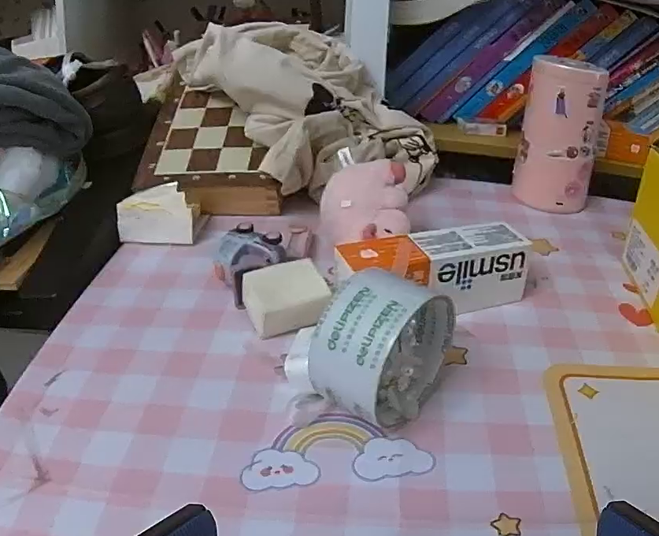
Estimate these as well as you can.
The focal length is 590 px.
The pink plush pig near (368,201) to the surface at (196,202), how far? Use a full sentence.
In the real scene, the pink plush pig near (368,201) and the surface at (196,202) are separated by 7.6 inches, point to point.
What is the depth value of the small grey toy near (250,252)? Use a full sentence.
The small grey toy near (250,252) is at a depth of 17.6 inches.
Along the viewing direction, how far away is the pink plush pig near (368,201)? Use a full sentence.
The pink plush pig near (368,201) lies at roughly 18.4 inches from the camera.
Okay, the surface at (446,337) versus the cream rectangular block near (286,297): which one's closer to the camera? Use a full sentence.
Of the two, the surface at (446,337) and the cream rectangular block near (286,297), the one nearest the camera is the surface at (446,337).
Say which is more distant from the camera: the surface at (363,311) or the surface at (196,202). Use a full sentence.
Between the surface at (363,311) and the surface at (196,202), the one lying at greater depth is the surface at (196,202).
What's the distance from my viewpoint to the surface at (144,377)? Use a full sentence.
The z-distance from the camera to the surface at (144,377) is 14.7 inches.
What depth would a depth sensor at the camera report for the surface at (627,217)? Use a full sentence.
The surface at (627,217) has a depth from the camera of 24.0 inches.
